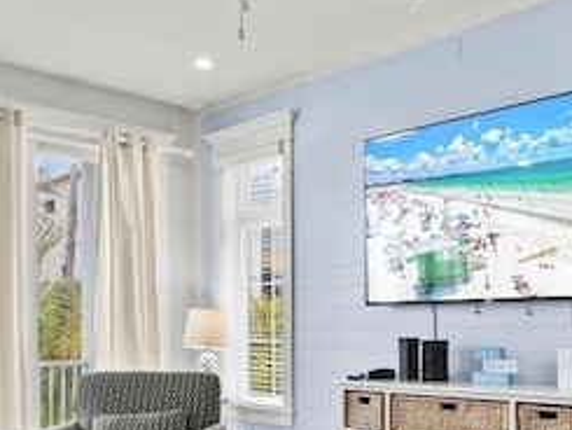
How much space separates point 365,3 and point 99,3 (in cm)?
129

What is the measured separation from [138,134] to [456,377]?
2759 millimetres

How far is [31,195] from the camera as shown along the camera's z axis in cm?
498

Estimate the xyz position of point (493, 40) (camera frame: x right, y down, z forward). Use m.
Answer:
(1.04, -0.85, 3.99)

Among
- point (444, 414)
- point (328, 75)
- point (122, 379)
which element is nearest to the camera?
point (444, 414)

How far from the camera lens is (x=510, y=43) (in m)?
3.92

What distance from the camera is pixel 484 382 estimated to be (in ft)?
11.8

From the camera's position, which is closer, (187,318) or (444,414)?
(444,414)

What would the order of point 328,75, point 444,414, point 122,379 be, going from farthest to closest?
point 328,75 > point 122,379 > point 444,414

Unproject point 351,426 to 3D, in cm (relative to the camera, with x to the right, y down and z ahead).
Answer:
(33, 106, 381)

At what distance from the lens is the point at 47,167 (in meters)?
5.22

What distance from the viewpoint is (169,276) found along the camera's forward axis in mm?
5589

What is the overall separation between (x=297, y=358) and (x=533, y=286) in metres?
1.77

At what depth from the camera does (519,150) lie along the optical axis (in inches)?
147

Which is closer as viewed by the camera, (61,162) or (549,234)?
(549,234)

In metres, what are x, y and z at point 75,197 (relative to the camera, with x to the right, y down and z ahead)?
(-1.37, -0.09, 5.30)

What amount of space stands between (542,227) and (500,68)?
85cm

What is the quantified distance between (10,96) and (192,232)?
4.92 ft

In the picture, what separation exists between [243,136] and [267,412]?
1843 mm

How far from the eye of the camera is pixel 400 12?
4108mm

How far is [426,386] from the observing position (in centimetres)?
351

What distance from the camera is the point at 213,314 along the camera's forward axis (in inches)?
200

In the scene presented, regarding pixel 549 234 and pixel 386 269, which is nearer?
pixel 549 234
